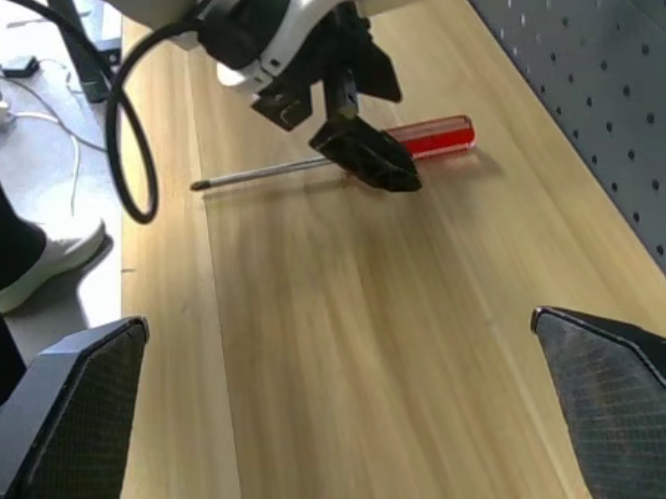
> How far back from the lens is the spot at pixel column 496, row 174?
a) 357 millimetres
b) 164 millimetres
a
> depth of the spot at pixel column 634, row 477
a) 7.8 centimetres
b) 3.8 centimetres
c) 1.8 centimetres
a
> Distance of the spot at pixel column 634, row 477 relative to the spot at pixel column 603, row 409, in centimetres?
1.0 centimetres
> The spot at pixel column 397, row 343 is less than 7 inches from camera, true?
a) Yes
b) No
b
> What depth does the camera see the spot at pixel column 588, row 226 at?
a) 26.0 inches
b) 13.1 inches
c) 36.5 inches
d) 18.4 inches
b
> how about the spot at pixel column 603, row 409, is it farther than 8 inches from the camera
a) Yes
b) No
b
